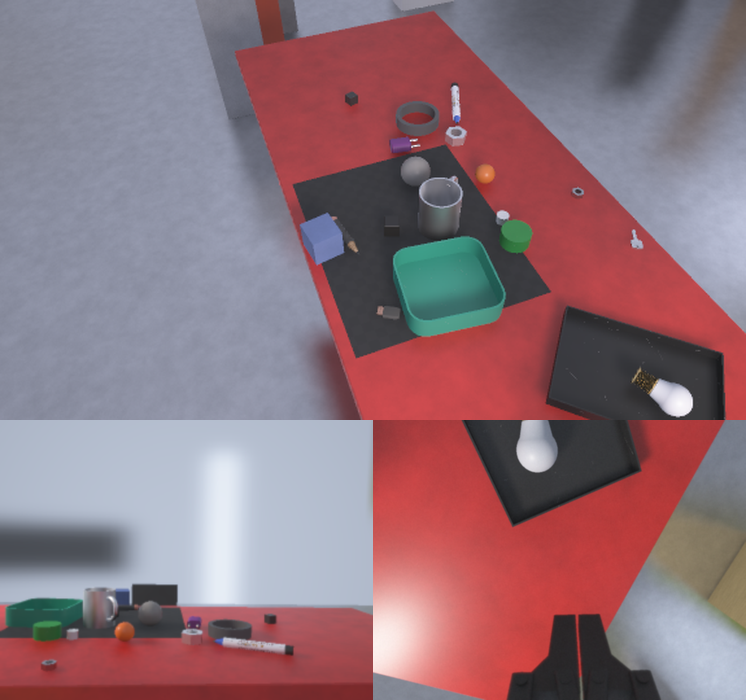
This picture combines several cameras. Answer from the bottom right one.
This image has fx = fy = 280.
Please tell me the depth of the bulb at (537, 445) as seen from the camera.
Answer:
10.4 inches
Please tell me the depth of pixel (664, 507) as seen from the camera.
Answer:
13.7 inches
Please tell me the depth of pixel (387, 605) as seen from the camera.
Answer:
13.3 inches
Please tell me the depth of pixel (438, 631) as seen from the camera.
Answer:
14.1 inches
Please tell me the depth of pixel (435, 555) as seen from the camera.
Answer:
12.9 inches
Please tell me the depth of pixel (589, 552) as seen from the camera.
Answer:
13.9 inches
